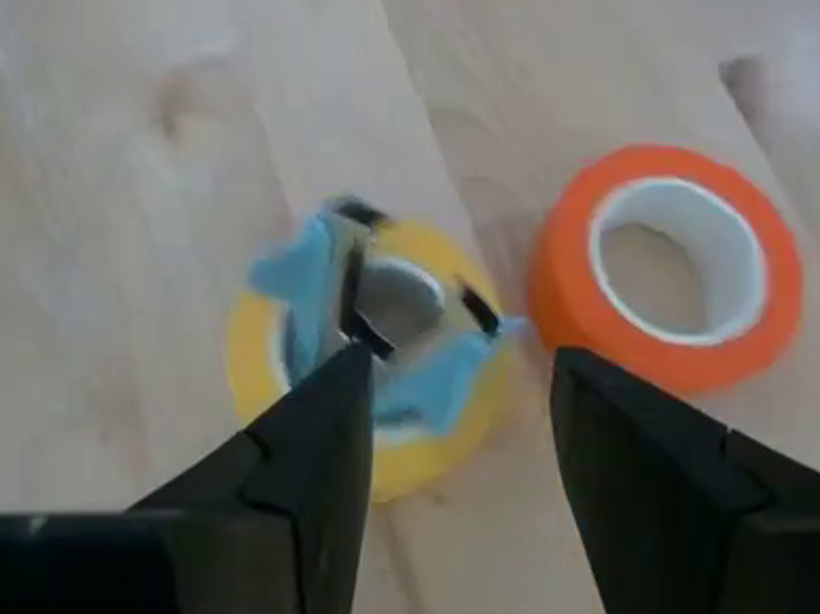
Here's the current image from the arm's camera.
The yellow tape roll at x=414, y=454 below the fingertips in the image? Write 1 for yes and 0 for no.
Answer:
1
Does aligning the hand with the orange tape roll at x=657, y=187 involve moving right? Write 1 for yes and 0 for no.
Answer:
1
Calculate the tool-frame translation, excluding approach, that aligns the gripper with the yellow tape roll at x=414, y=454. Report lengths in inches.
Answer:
left: 0.2 inches and down: 1.3 inches
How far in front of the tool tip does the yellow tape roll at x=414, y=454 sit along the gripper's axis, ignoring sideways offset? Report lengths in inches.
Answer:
0.8 inches
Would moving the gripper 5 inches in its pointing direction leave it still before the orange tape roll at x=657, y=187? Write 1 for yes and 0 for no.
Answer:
0
